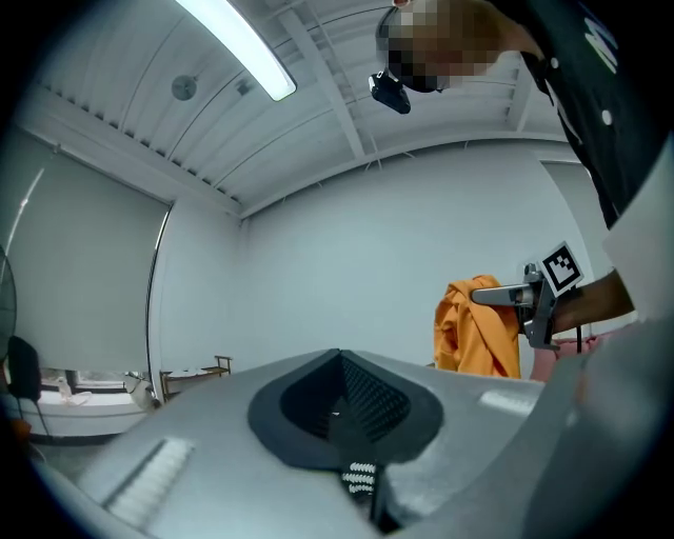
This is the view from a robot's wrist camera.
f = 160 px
**Question:** For the spot at (252, 205) and the spot at (441, 287), whose distance to the camera is larger?
**Answer:** The spot at (252, 205)

**Question:** Give me the depth of the spot at (437, 175).
**Answer:** 1.25 metres

**Question:** Estimate the distance that separates the spot at (437, 175) and the spot at (466, 183).
**Answer:** 0.28 metres

**Question:** How far from the camera would you say the spot at (407, 270) is?
**Answer:** 1.21 metres

**Question:** Depth reading at the spot at (466, 183)?
**Answer:** 1.13 metres

**Question:** The spot at (322, 326) and the spot at (238, 143): distance?
**Answer:** 2.01 metres

